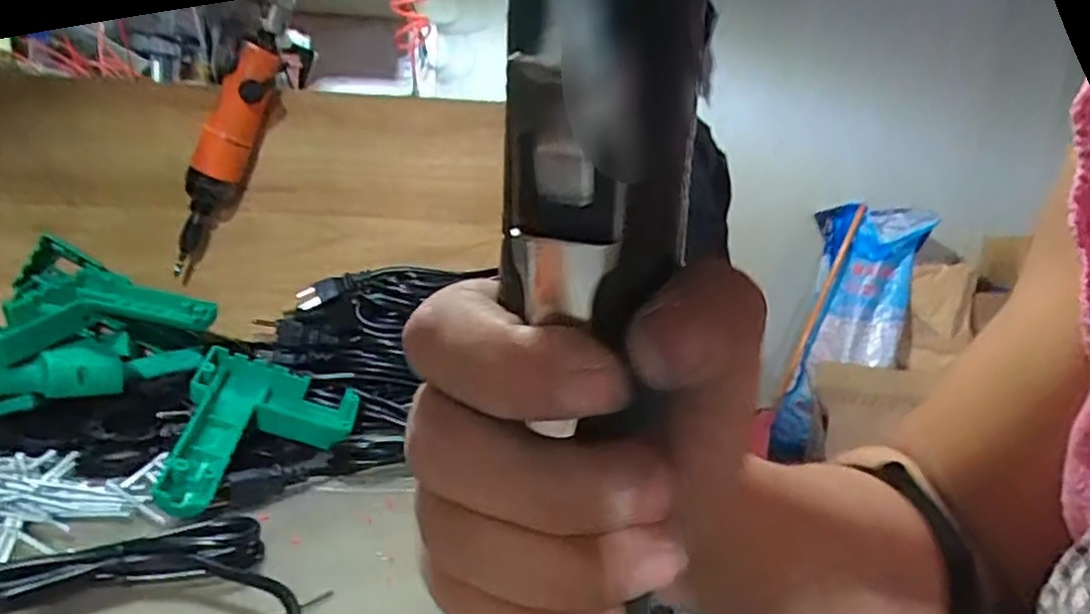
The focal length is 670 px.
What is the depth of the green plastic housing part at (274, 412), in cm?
48.7
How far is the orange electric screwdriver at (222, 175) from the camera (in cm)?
62.6
